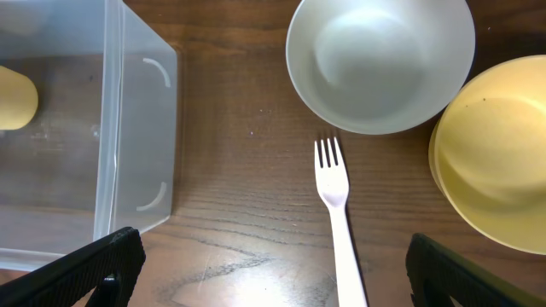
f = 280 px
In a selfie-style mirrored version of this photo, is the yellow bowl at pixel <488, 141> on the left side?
yes
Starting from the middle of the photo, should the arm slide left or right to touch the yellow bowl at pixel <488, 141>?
right
